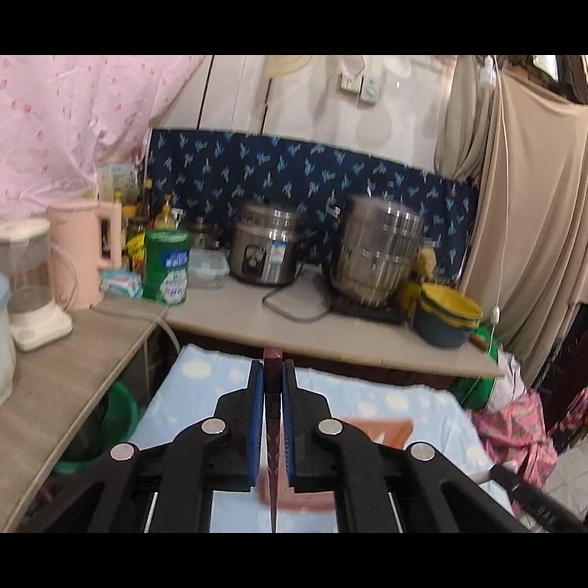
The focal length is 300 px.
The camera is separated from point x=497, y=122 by 0.878 m.
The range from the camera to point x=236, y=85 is 1.042 m.
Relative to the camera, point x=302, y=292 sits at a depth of 1.029 m.
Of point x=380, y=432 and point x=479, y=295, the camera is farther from point x=479, y=295.
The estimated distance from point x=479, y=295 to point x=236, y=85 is 1.397 m.
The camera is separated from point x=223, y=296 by 0.869 m.
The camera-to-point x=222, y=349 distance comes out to 0.725 m.
